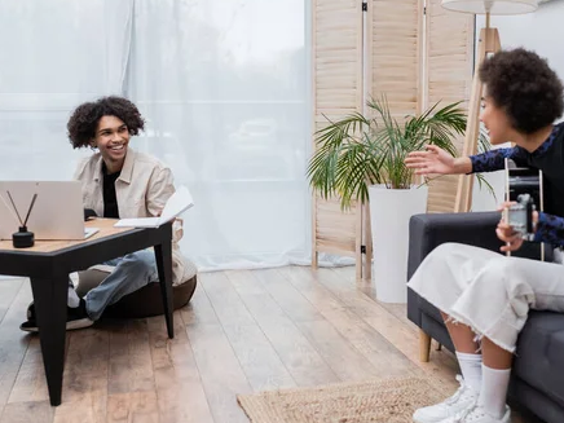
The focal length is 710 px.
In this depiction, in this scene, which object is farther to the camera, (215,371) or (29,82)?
(29,82)

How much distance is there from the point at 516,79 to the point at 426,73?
2118 mm

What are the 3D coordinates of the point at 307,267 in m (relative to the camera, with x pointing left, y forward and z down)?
(-0.16, 4.40, 0.34)

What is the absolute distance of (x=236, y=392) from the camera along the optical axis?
242cm

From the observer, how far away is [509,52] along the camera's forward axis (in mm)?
2034

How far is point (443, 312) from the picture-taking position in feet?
7.14

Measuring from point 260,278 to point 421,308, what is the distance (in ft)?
5.32

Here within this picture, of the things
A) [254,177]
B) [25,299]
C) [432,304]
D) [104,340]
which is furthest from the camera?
[254,177]

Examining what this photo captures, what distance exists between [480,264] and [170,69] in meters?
2.60

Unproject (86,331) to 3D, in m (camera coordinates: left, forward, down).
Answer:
(0.86, 3.15, 0.53)

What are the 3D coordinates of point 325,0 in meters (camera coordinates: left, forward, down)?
(-0.25, 4.03, -1.20)

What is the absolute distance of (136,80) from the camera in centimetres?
410

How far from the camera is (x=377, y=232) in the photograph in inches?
139

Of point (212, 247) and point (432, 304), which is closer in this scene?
point (432, 304)

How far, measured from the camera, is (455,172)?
2.47 m

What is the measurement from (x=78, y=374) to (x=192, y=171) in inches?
73.1

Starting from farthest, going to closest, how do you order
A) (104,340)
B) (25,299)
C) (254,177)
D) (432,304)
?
(254,177) > (25,299) > (104,340) > (432,304)

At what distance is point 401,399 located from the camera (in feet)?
7.58

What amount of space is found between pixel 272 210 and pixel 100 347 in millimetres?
1748

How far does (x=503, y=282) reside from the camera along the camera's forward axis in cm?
191

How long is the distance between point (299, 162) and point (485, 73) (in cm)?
243

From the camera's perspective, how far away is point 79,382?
8.31 feet

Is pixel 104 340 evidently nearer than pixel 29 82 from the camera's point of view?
Yes
